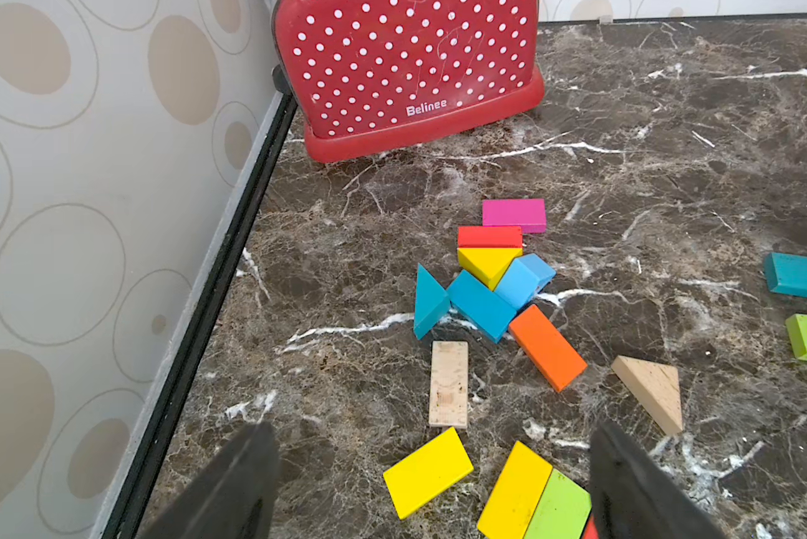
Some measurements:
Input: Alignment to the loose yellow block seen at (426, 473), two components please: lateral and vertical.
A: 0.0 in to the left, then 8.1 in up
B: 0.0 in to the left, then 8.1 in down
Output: B
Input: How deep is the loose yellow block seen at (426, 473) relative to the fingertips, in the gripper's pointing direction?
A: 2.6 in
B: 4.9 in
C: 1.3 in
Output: B
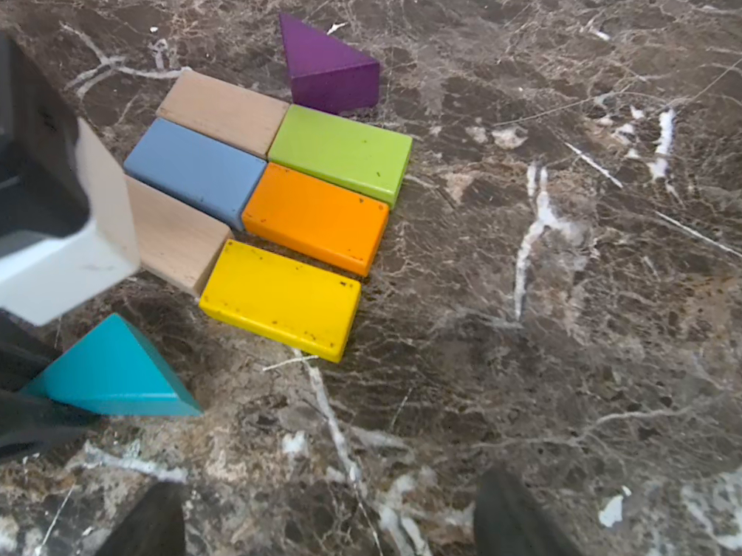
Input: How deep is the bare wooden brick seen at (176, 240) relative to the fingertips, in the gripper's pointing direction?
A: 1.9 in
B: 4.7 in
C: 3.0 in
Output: B
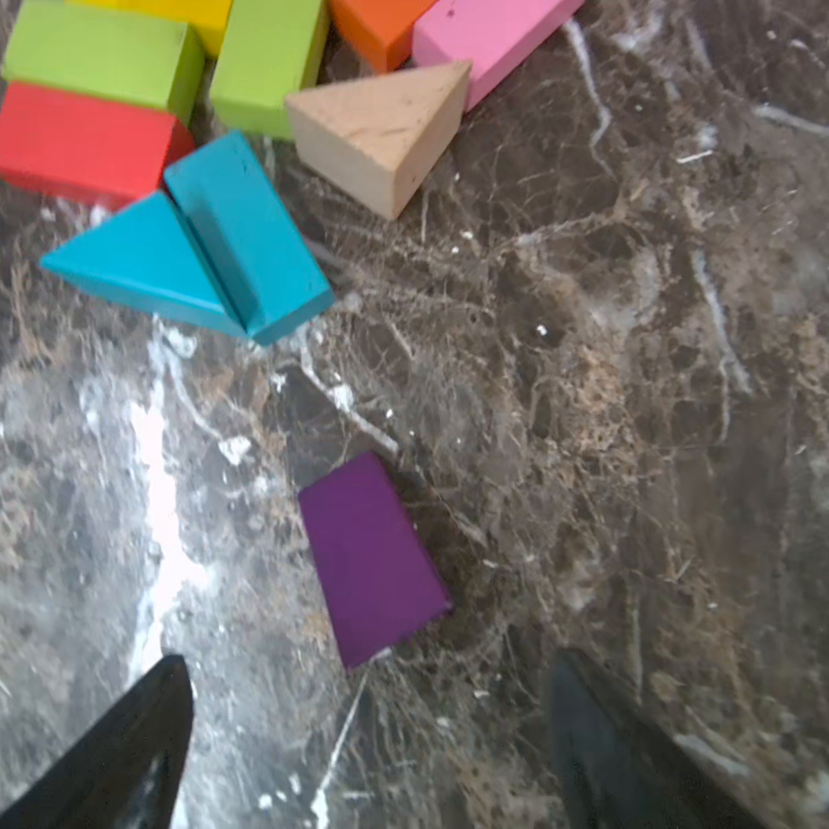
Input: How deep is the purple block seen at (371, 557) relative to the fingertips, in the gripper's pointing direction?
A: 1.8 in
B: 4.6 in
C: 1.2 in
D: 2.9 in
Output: C
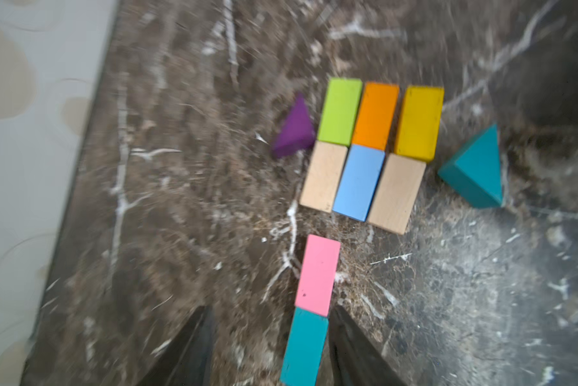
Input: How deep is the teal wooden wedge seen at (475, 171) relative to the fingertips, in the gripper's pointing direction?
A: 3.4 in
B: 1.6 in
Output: A
